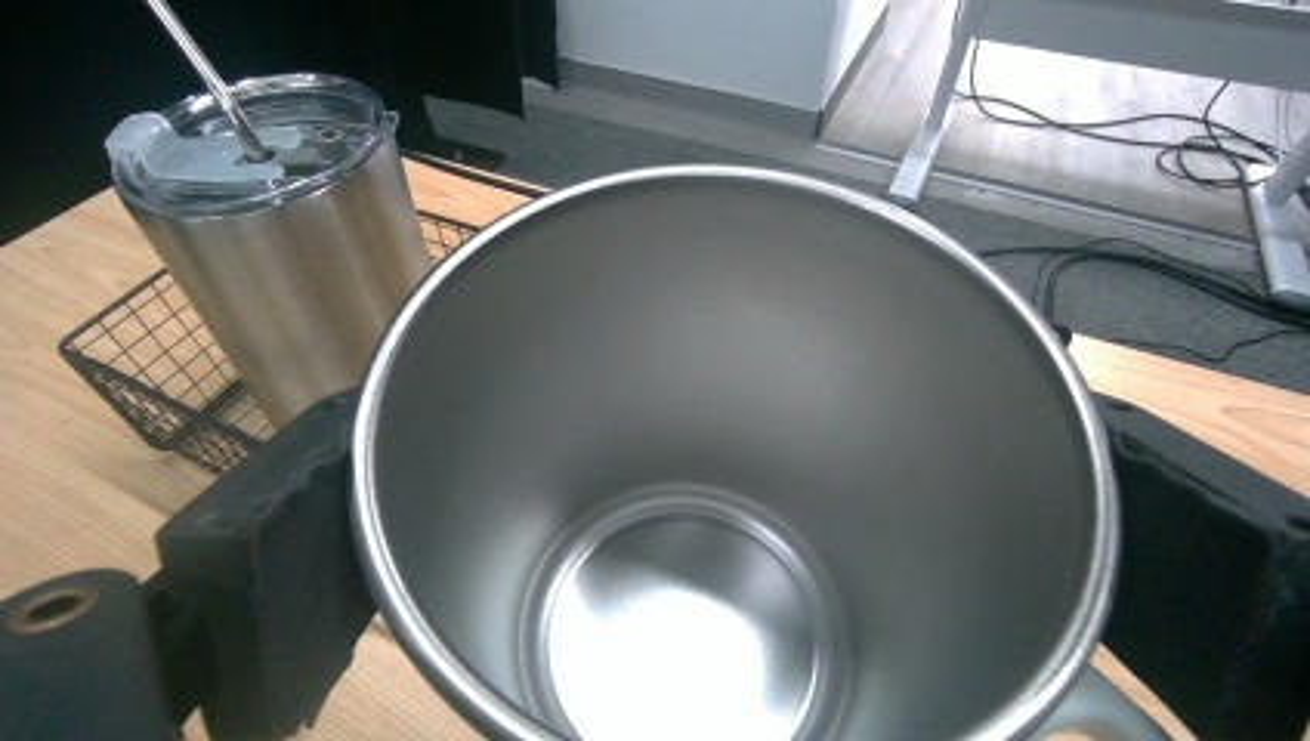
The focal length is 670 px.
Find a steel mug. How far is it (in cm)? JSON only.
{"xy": [743, 464], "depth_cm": 11.8}
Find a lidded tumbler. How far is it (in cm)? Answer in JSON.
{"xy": [279, 245], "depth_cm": 21.5}
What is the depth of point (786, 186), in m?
0.092
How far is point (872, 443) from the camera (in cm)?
9.9
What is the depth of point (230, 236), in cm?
20.7
